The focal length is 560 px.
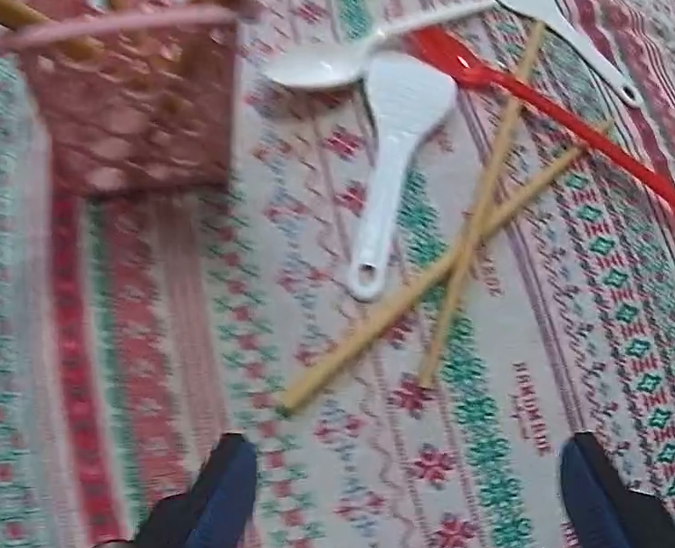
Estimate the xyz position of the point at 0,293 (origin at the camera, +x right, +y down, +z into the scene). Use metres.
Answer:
(-0.140, 0.006, 0.200)

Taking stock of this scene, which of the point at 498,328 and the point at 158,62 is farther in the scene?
the point at 498,328

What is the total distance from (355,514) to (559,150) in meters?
0.208

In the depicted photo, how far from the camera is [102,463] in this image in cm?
18.5

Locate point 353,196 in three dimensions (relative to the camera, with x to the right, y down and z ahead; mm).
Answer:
(7, -34, 241)

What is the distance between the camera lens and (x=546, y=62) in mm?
298

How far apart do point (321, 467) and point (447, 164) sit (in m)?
0.149

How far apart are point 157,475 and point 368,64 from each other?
206mm

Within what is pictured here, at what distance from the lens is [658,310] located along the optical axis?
249 millimetres

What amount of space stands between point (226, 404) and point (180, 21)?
0.133 m

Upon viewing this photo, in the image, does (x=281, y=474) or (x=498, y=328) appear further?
(x=498, y=328)

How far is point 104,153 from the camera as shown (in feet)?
0.636

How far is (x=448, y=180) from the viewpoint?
254mm

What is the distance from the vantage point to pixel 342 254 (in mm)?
231

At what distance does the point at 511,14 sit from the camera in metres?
0.309

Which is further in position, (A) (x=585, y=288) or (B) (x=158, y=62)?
(A) (x=585, y=288)

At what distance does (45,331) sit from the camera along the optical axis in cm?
19.8

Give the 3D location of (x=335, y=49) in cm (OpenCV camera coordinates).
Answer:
(-0.3, -11.1, 26.0)

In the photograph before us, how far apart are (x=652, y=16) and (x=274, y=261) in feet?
1.112

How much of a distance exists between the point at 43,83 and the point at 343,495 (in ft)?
0.575

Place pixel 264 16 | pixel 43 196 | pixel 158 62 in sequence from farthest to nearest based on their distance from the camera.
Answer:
pixel 264 16 > pixel 43 196 > pixel 158 62

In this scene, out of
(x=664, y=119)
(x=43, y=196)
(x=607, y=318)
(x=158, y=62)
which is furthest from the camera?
(x=664, y=119)

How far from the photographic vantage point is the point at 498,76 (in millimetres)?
272
